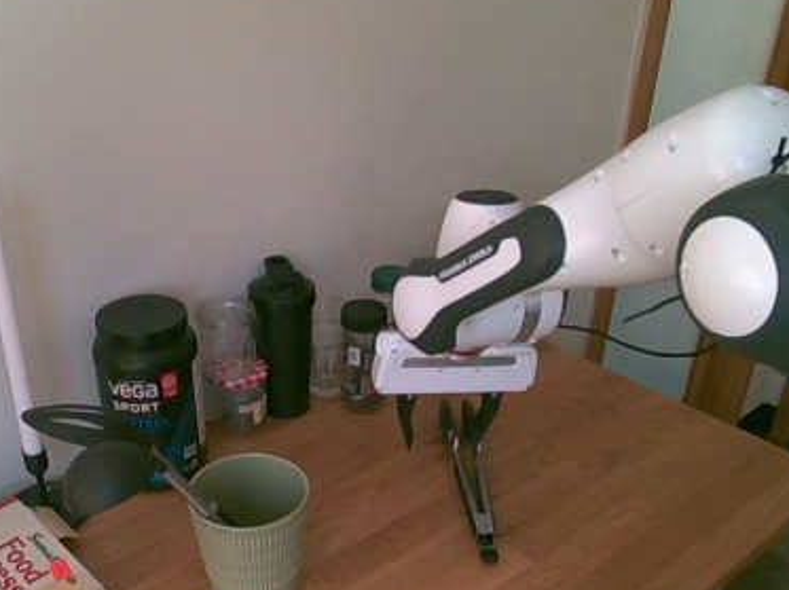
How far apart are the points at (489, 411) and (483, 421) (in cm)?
1.8
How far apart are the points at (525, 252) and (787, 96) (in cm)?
20.7
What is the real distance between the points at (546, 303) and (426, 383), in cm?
21.9
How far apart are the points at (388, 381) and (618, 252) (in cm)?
41.3
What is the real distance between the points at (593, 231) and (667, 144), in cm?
8.9
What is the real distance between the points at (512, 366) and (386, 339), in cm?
16.0
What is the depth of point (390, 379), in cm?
100.3
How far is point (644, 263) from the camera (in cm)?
61.9
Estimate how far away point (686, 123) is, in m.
0.55
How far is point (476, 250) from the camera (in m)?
0.72
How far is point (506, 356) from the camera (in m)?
1.00
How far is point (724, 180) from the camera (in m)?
0.53
